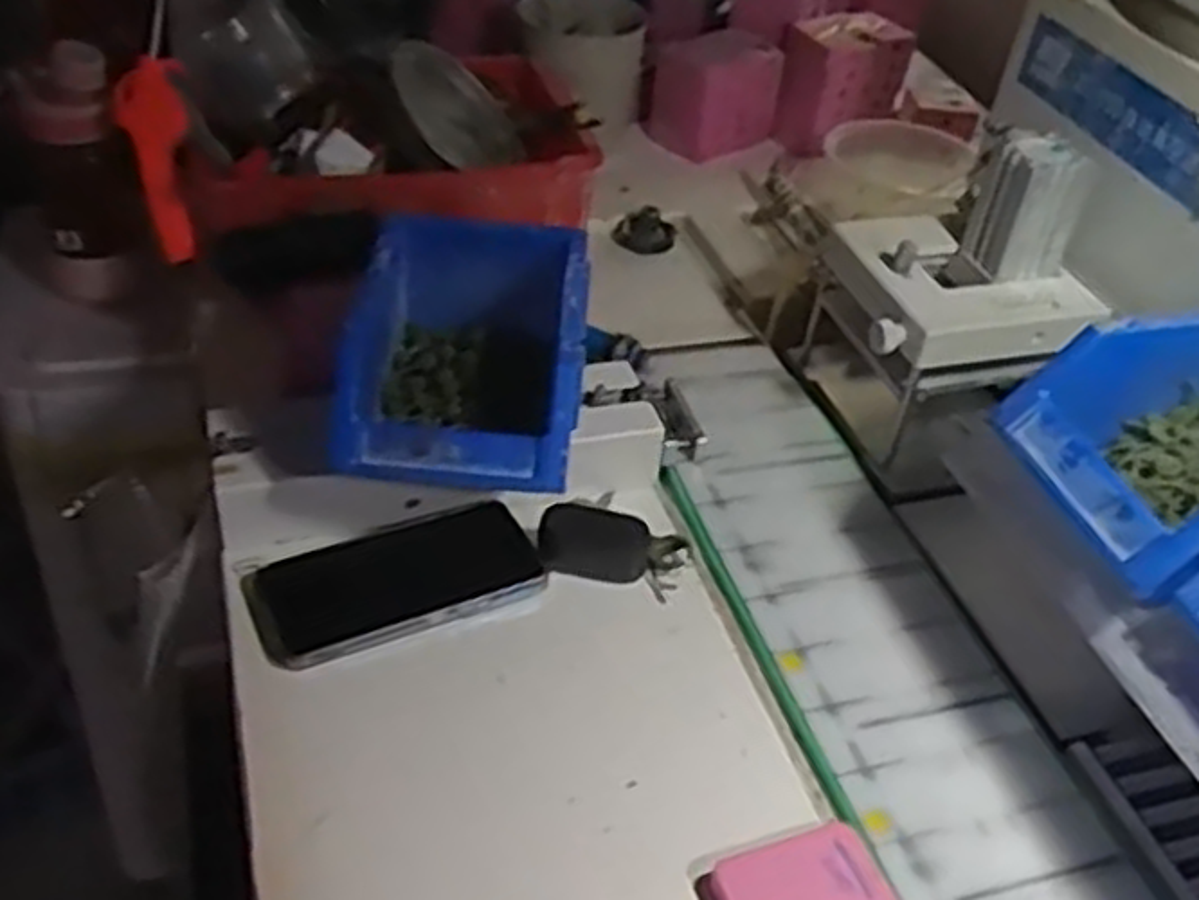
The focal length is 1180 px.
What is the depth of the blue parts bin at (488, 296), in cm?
65.7
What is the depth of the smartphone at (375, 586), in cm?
62.9
